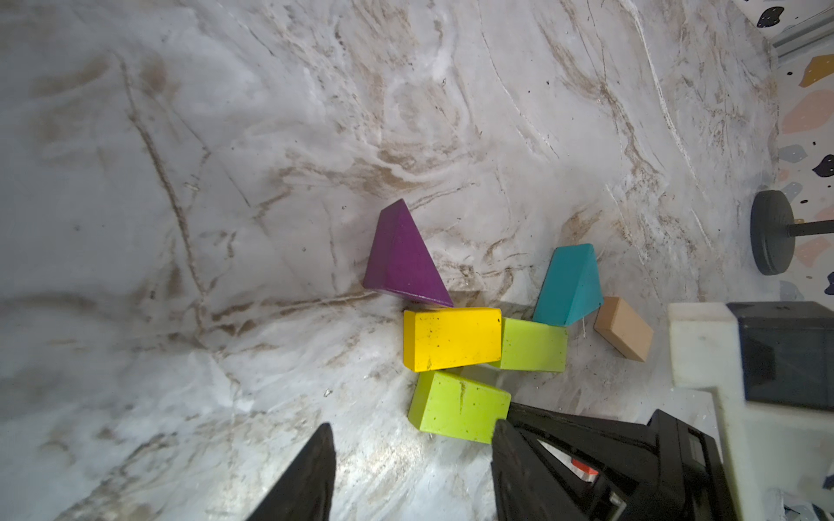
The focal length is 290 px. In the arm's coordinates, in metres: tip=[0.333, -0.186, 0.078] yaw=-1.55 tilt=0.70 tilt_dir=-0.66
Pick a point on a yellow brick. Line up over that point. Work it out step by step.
Yellow brick: pixel (447, 337)
Going straight down, the gripper lands at: (354, 379)
Gap right in the image ≈ 0.047 m
Gap up in the image ≈ 0.018 m
Image right, in the arm's axes = (cos(yaw), sin(yaw)) = (cos(-1.55), sin(-1.55)) = (0.021, -1.000)
Image up, in the arm's axes = (-sin(yaw), cos(yaw)) = (1.000, 0.021)
Move = gap right · image right + gap up · image up = 0.047 · (0.021, -1.000) + 0.018 · (1.000, 0.021) = (0.019, -0.047) m
Goal = tip + move = (0.333, -0.186) + (0.019, -0.047) = (0.352, -0.233) m
Length of the move = √(0.019² + (-0.047)²) = 0.051 m
Lined up to begin with (within 0.02 m)? 0.051 ≥ 0.02, so no
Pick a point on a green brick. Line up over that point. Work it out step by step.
Green brick: pixel (458, 407)
Going straight down, the gripper lands at: (354, 379)
Gap right in the image ≈ 0.056 m
Gap up in the image ≈ -0.018 m
Image right, in the arm's axes = (cos(yaw), sin(yaw)) = (cos(-1.55), sin(-1.55)) = (0.021, -1.000)
Image up, in the arm's axes = (-sin(yaw), cos(yaw)) = (1.000, 0.021)
Move = gap right · image right + gap up · image up = 0.056 · (0.021, -1.000) + (-0.018) · (1.000, 0.021) = (-0.017, -0.056) m
Goal = tip + move = (0.333, -0.186) + (-0.017, -0.056) = (0.316, -0.242) m
Length of the move = √((-0.017)² + (-0.056)²) = 0.059 m
Lined up to begin with (within 0.02 m)? 0.059 ≥ 0.02, so no
